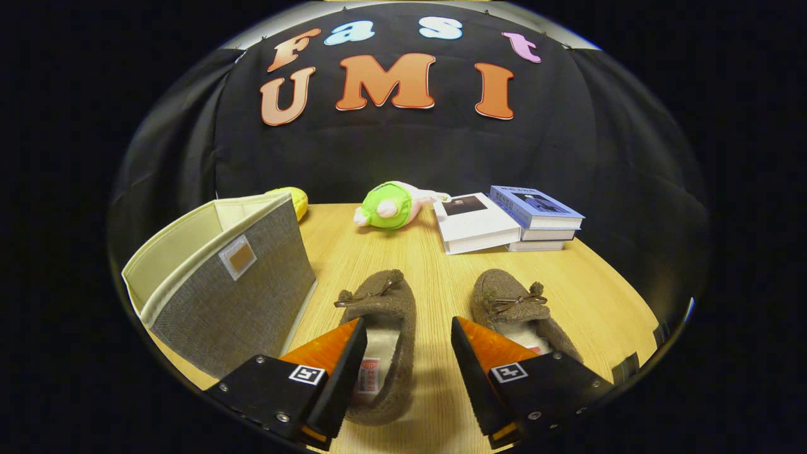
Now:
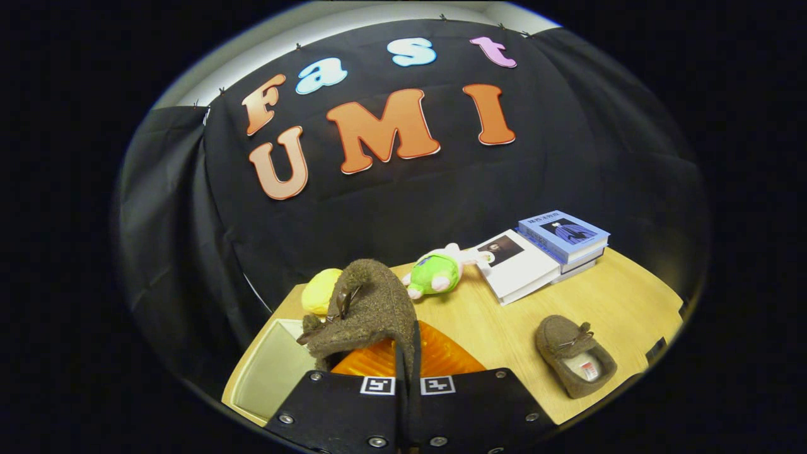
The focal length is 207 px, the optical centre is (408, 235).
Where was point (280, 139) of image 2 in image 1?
[293, 75]
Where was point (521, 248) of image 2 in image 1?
[484, 207]
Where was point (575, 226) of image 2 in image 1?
[549, 202]
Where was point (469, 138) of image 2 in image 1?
[466, 105]
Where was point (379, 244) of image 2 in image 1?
[349, 181]
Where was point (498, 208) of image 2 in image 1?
[477, 175]
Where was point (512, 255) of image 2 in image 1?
[474, 210]
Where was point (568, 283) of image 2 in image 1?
[528, 256]
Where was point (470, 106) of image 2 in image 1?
[477, 80]
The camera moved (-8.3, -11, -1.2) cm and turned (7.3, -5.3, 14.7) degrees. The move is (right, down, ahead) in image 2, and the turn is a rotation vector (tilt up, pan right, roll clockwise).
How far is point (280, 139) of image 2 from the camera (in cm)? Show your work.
Match in image 1: (293, 75)
Lens distortion: too large to triangulate
Depth by eye ≈ 62.8 cm
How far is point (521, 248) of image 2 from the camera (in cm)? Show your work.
Match in image 1: (484, 207)
Lens distortion: too large to triangulate
Depth by eye ≈ 49.0 cm
